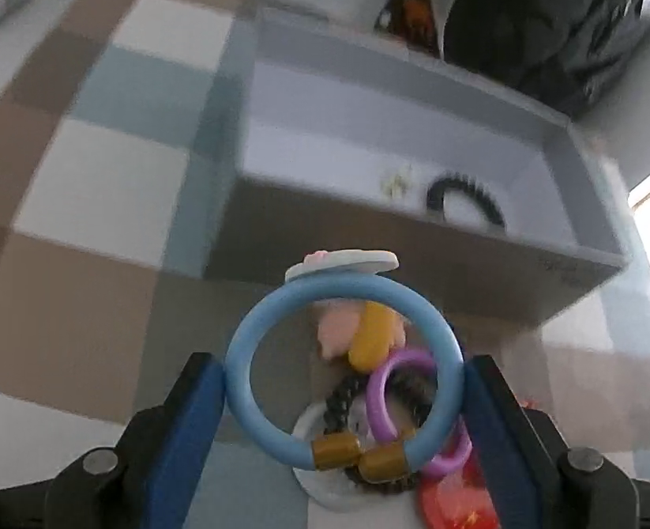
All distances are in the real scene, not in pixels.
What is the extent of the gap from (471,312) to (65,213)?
0.606 feet

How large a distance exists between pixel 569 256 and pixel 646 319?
0.163 meters

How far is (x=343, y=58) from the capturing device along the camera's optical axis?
0.684 feet

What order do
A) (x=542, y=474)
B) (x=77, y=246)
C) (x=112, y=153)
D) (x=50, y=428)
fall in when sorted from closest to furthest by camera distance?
(x=542, y=474) → (x=50, y=428) → (x=77, y=246) → (x=112, y=153)

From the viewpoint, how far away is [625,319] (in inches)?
10.79

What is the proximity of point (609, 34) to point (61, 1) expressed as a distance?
3.230ft

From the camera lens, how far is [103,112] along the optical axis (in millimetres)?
204

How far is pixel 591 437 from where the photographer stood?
0.216 metres

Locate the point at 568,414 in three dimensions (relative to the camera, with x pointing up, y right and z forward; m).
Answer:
(-0.078, 0.123, 0.218)

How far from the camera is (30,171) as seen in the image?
6.88 inches

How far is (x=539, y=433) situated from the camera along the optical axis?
83 mm

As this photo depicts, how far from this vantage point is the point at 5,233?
0.159 m

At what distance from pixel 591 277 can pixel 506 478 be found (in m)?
0.153

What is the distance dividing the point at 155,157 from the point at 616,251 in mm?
218

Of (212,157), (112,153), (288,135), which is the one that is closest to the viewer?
(112,153)

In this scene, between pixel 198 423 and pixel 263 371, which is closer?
pixel 198 423

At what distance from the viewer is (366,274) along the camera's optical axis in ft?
0.392

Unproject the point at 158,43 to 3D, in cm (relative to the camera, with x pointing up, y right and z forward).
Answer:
(12.2, -9.4, 24.0)

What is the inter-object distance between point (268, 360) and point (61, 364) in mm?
76

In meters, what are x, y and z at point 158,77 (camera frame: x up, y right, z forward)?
(0.095, -0.087, 0.228)

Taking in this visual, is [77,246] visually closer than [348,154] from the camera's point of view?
Yes

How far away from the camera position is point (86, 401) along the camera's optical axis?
145 mm

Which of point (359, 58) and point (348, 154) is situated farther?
point (348, 154)
